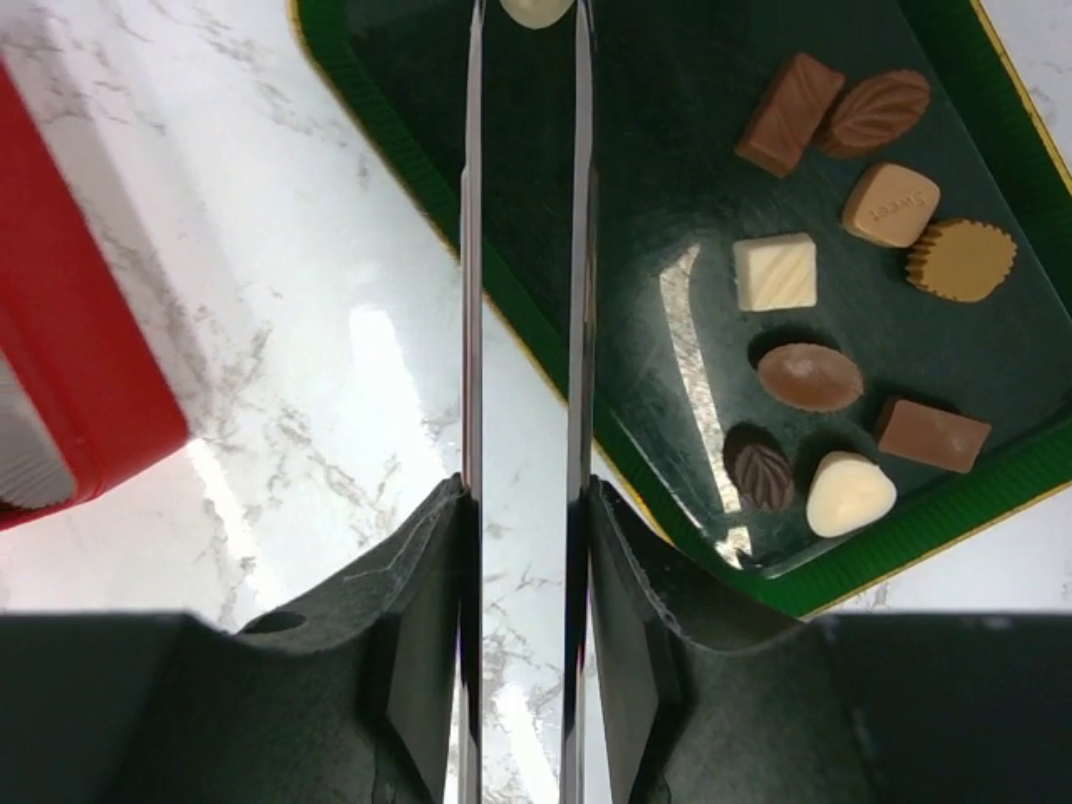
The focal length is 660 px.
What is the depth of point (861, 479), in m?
0.249
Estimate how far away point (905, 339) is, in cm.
25.2
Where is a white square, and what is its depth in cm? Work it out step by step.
Position in the image: (776, 267)
Endpoints: (737, 275), (815, 269)
Apparent span = sqrt((815 - 737)^2 + (275 - 269)^2) = 78 px
Actual span ≈ 2.7 cm
Depth = focal length * actual span / apparent span = 660 * 2.7 / 78 = 22.8 cm
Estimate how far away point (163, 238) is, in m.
0.275
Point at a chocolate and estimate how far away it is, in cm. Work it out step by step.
Position in the image: (783, 124)
Endpoints: (762, 98), (815, 129)
Apparent span = sqrt((815 - 762)^2 + (129 - 98)^2) = 61 px
Actual span ≈ 2.1 cm
Depth = focal length * actual span / apparent span = 660 * 2.1 / 61 = 22.7 cm
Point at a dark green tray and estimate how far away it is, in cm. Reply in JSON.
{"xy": [687, 66], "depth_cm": 23.3}
